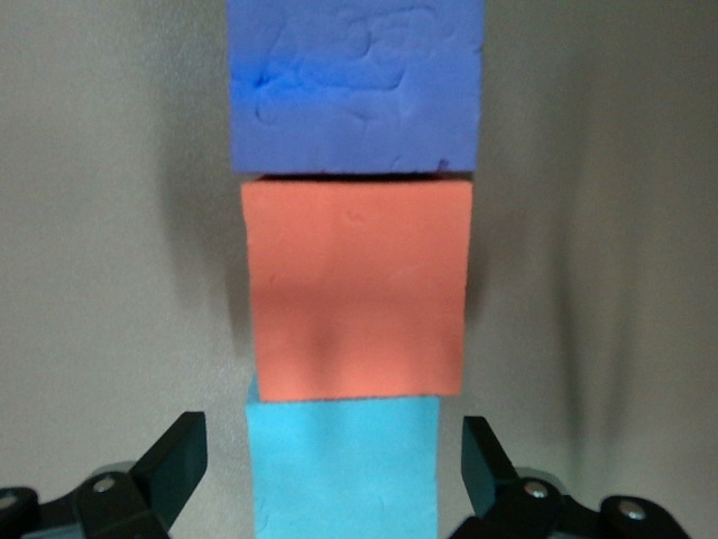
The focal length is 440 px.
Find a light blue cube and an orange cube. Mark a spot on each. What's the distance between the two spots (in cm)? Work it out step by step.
Light blue cube: at (342, 465), depth ≈ 13.1 cm
Orange cube: at (357, 286), depth ≈ 12.0 cm
Gap across the image ≈ 5.5 cm
Depth gap = 13.1 − 12.0 = 1.1 cm
Total distance = √(gap across the image² + depth gap²) = √(5.5² + 1.1²) = 5.6 cm
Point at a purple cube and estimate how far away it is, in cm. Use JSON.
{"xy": [357, 84], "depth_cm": 10.5}
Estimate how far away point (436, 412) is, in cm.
13.1
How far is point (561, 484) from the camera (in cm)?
20.8
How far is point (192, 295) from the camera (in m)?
0.171
